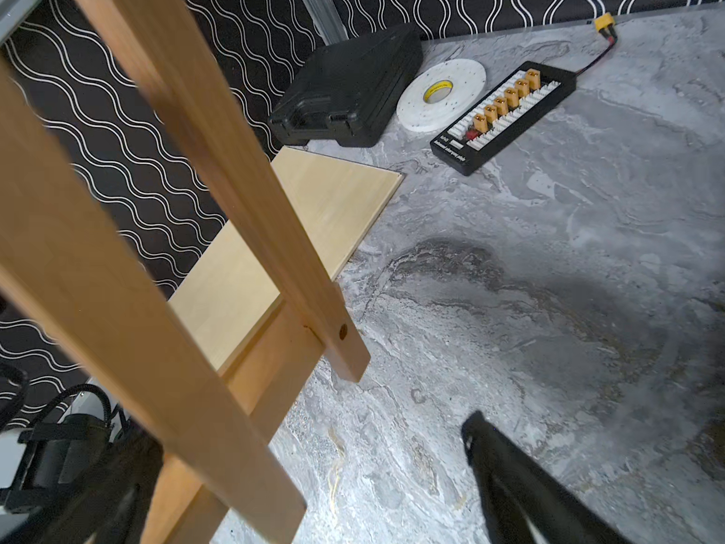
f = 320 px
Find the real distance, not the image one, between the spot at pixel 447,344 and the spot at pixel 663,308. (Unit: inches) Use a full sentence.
The segment joining the spot at pixel 447,344 and the spot at pixel 663,308 has a length of 6.0 in.
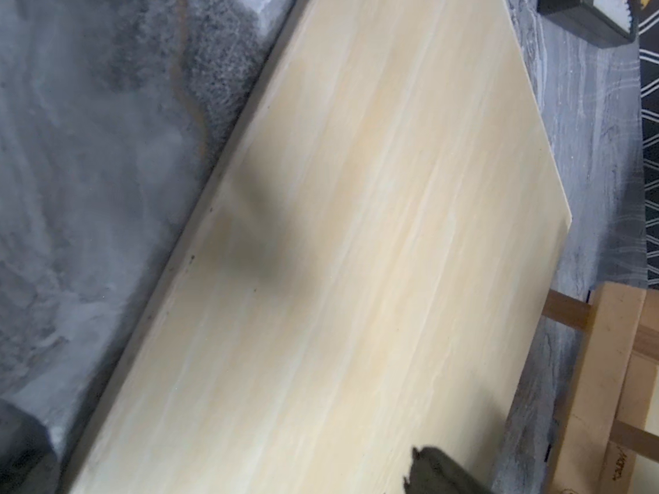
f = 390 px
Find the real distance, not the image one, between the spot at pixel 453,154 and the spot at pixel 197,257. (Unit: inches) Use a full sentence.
The segment joining the spot at pixel 453,154 and the spot at pixel 197,257 has a length of 5.1 in.
